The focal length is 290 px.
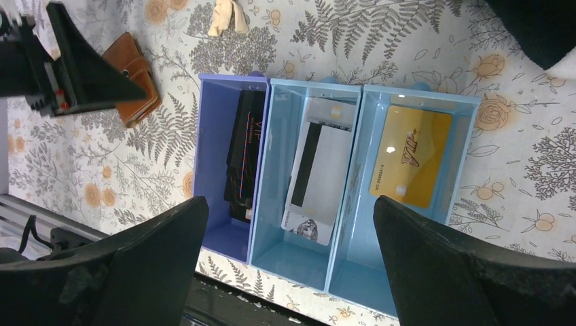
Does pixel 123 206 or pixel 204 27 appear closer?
pixel 204 27

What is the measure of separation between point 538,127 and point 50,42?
66.4 centimetres

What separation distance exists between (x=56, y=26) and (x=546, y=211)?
471mm

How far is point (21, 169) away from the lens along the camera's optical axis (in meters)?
0.553

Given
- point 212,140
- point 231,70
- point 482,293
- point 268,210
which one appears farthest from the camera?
point 231,70

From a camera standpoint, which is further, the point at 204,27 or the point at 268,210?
the point at 204,27

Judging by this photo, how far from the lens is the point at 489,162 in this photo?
24.7 cm

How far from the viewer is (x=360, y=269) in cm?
27.9

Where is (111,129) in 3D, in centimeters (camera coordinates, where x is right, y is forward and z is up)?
(-27.0, 43.8, 5.6)

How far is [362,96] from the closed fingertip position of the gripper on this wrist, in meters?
0.111

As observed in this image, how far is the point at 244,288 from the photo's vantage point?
0.363 metres

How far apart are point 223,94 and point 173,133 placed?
126 mm

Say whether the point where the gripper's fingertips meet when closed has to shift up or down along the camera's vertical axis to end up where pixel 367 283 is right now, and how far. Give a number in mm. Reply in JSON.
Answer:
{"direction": "down", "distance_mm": 85}

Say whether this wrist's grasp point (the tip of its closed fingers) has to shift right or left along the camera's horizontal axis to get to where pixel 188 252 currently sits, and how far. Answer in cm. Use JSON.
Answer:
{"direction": "left", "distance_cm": 4.2}

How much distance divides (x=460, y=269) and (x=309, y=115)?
0.237m

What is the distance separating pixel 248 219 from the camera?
334 mm

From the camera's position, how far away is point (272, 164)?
0.880 feet

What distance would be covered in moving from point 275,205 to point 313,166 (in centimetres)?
5.4

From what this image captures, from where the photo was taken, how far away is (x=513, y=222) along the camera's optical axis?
0.801ft

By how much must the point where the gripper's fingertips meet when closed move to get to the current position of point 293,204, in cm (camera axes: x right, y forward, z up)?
(0.4, 15.5, -2.1)

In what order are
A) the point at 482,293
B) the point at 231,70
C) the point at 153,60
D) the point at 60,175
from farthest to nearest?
the point at 60,175
the point at 153,60
the point at 231,70
the point at 482,293

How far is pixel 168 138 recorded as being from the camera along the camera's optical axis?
1.286 ft

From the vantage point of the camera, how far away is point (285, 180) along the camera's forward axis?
0.302 meters

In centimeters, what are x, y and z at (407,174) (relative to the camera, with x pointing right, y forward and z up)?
(10.7, 26.8, -0.7)

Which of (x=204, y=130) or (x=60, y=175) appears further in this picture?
(x=60, y=175)

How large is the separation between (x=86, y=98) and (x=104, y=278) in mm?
304

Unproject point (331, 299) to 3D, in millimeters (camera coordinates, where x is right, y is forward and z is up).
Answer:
(44, 317, -145)
